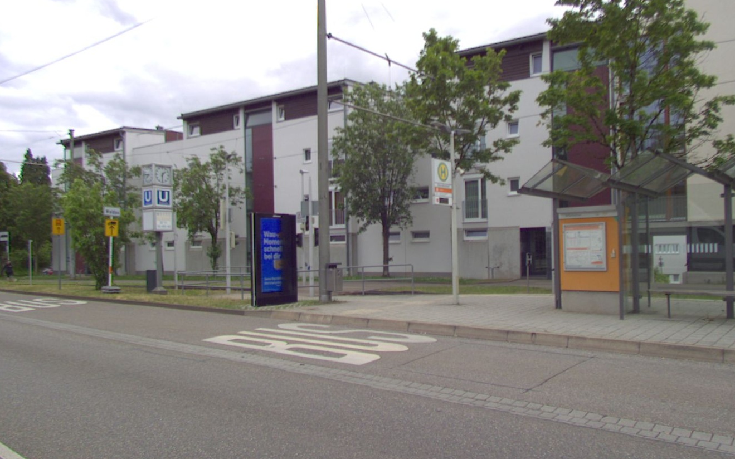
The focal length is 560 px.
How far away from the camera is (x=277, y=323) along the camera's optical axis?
1229 centimetres

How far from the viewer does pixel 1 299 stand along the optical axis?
2255cm

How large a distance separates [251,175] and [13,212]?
25941 mm

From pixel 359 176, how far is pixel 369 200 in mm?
1409

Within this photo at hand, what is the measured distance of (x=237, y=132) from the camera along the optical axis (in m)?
36.3

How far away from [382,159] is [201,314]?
14.6m

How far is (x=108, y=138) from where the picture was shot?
144 feet

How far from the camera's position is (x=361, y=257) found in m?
31.7

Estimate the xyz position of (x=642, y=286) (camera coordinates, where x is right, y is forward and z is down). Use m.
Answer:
(5.14, 10.31, 1.04)

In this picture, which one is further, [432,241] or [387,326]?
[432,241]

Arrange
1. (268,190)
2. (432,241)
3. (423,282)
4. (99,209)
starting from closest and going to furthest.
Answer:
(99,209)
(423,282)
(432,241)
(268,190)

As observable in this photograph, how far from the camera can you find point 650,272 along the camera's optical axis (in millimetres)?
11029

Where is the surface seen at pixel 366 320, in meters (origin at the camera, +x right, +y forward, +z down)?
(-0.01, 10.94, 1.75)

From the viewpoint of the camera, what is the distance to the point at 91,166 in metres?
40.5

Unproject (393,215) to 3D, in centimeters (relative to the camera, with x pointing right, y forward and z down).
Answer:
(126, 2738, -67)

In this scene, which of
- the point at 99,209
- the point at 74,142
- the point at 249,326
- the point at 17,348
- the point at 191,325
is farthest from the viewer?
the point at 74,142

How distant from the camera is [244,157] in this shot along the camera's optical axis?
36105 millimetres

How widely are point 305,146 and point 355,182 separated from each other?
7616 mm

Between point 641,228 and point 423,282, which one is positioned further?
point 423,282

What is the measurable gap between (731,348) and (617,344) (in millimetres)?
1364

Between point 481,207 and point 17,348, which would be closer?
point 17,348

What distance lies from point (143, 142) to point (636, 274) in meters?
41.2

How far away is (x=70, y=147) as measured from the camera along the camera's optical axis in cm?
4619
